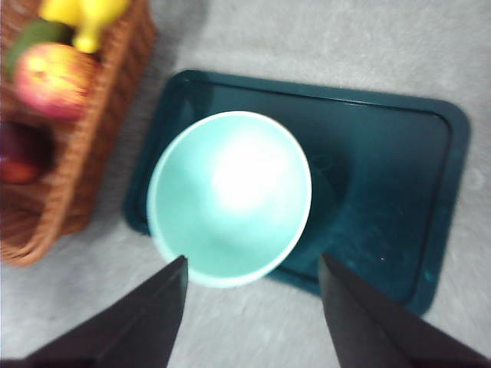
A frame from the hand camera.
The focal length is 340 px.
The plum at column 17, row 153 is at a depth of 0.322 m.
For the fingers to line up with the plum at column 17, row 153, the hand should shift 0.218 m to the left.
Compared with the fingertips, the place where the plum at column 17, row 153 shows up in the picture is higher.
